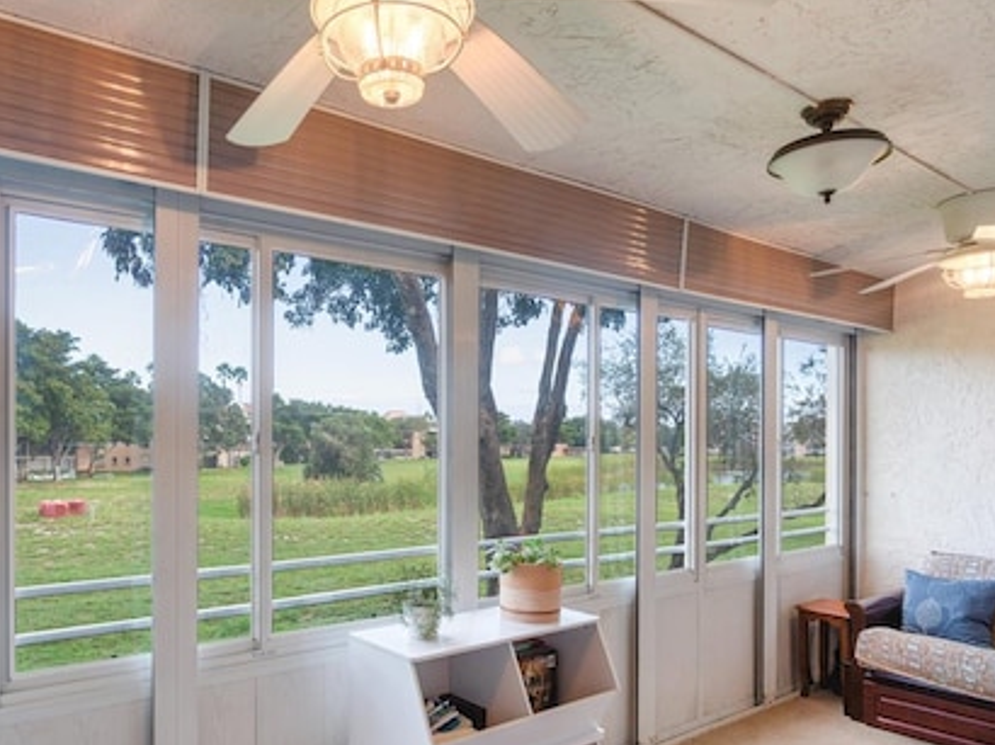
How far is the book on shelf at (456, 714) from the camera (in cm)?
235.7
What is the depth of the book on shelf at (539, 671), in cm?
265.2
